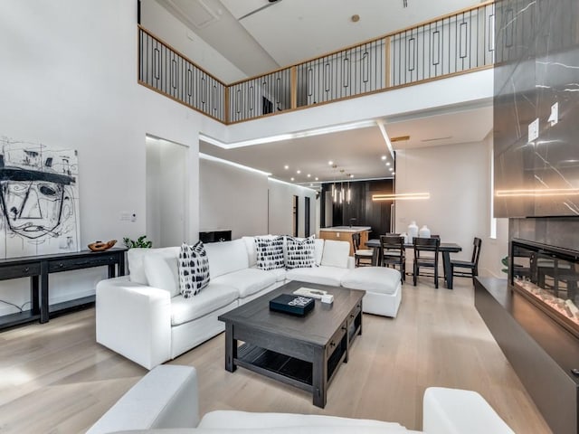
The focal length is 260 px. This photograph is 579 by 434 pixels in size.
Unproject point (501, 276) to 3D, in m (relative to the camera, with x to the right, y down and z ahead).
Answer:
(3.50, 0.98, 4.30)

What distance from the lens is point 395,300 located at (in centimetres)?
303

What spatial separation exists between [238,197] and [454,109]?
5748 mm

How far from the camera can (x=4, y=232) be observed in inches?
109

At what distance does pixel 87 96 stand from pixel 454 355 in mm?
5111

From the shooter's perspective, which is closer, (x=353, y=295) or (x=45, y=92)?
(x=353, y=295)

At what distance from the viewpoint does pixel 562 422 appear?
3.51 feet

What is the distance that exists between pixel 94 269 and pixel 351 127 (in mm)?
4519

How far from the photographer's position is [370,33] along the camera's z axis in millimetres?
5910

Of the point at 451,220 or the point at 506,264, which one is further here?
the point at 451,220

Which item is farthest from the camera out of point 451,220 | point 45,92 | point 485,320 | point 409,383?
point 451,220

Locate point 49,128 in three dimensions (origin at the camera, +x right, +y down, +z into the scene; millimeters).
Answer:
(-2885, -1060, 3133)

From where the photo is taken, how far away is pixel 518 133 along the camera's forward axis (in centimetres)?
224

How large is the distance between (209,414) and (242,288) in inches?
72.3

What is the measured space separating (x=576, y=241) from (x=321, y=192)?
936cm

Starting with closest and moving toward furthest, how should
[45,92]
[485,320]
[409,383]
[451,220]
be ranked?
[409,383]
[485,320]
[45,92]
[451,220]

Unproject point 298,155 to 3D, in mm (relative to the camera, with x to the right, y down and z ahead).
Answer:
(207, -1492, 6277)

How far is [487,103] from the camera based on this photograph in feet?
11.8

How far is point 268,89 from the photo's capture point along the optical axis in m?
8.03

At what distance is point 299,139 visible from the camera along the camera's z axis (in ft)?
16.8

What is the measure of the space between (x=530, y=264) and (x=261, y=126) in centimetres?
456

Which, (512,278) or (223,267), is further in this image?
(223,267)

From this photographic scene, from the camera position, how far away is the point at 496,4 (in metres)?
3.09
